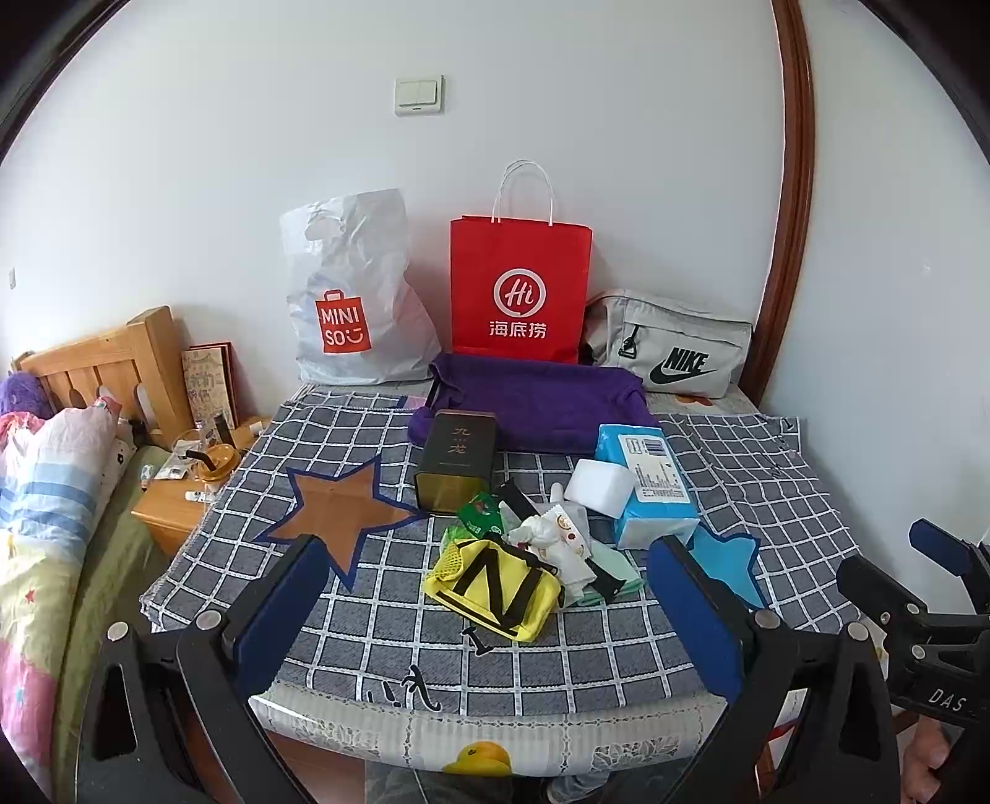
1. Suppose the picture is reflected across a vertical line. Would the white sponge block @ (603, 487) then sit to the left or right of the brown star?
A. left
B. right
A.
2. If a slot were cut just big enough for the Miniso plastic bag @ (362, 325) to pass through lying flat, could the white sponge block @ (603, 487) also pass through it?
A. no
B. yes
B.
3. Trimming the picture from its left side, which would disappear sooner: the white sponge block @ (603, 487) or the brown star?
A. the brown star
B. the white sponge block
A.
